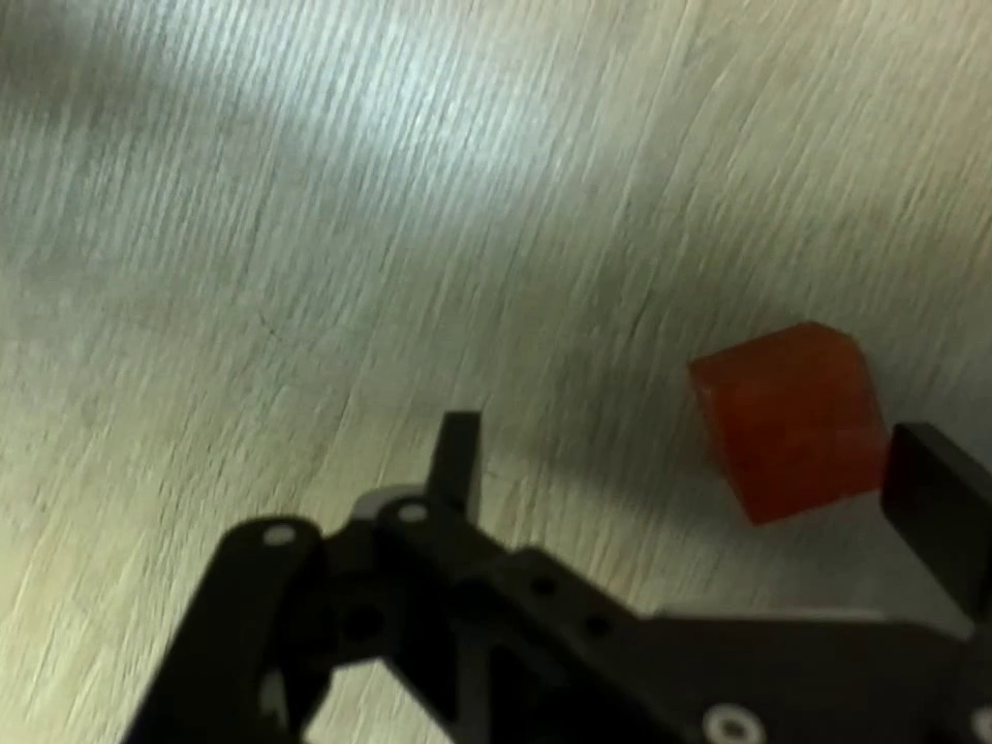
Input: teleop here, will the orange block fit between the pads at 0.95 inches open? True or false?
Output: false
